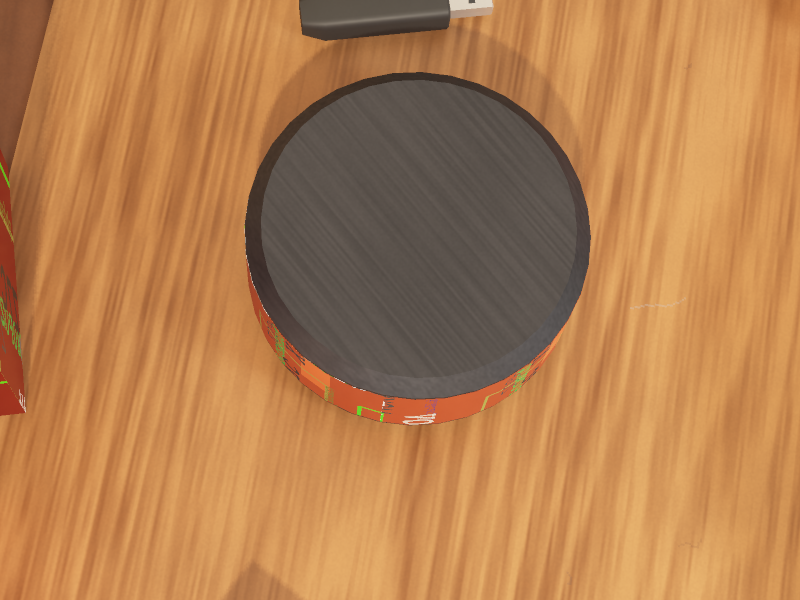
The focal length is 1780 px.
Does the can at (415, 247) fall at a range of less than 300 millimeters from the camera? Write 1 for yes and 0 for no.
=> 0
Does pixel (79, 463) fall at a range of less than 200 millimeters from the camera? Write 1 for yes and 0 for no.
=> 0
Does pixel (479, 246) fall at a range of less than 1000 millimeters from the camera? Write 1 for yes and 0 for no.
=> 1
